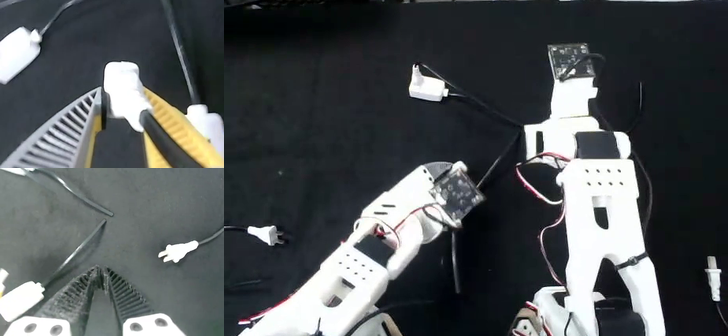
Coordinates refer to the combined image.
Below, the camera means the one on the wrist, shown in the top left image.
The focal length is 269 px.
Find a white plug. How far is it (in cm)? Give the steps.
Position in the image: (122, 80)
Edges: (110, 100), (144, 92)
Apparent size = √((144 − 110)² + (100 − 92)²) = 35 px
Physical size ≈ 1.6 cm
Distance = focal length × physical size ÷ apparent size = 269 × 1.6 ÷ 35 = 12.3 cm
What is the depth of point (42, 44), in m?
0.266
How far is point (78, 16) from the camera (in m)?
0.265
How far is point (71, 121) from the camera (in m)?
0.104
